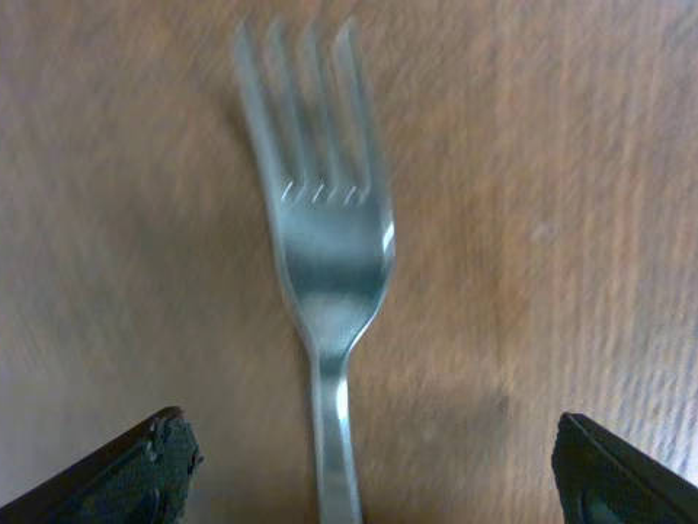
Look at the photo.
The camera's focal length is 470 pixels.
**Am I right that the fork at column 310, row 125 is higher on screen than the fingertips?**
Yes.

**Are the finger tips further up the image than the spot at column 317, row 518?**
Yes.

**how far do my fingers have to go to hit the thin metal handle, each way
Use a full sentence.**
To bring the fingertips to the thin metal handle, the gripper must move 0.010 meters left, 0.046 meters down and 0.027 meters forward.

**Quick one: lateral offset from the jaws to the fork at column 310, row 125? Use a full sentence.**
The side-to-side move that centers the gripper on the fork is 0.012 meters left.

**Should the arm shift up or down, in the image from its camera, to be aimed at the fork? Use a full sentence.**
Going by the hand-eye camera, the hand must shift toward the fork up.

